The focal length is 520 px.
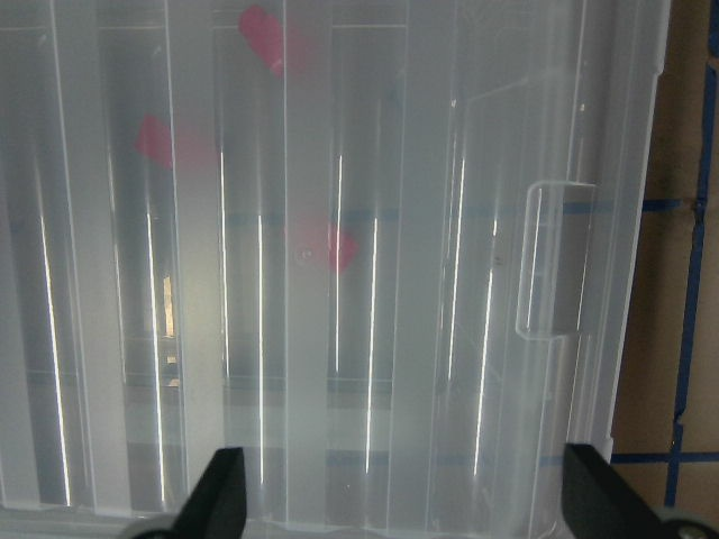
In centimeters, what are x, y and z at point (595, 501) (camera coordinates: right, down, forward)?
(5.5, 5.7, 12.4)

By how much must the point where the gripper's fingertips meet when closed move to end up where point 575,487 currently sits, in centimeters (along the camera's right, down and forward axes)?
(4.5, -0.1, -2.3)

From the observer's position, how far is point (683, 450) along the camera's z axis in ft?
1.61

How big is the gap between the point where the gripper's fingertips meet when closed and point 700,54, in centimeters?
44.0

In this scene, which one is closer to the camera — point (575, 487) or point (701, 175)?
point (575, 487)

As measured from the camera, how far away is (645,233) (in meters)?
0.45

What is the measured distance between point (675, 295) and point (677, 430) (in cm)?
13.3

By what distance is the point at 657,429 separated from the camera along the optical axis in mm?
489

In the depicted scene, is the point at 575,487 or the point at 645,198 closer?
the point at 575,487

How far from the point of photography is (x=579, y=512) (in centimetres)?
13.4

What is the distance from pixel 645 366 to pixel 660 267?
93 millimetres

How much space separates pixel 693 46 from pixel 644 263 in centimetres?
18.2

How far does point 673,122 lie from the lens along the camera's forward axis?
434 mm

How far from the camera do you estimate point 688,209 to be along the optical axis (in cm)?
44.8

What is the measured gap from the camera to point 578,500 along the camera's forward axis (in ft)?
0.44

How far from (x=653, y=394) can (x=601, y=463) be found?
0.41 metres

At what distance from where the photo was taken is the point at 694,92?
42.9cm

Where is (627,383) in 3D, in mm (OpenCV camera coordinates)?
(242, 109, 481)

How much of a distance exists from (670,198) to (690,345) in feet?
0.45

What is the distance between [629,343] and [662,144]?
0.582 ft

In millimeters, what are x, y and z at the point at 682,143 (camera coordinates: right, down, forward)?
(267, -104, 437)

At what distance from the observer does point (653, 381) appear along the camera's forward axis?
18.89 inches

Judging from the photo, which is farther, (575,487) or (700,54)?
(700,54)
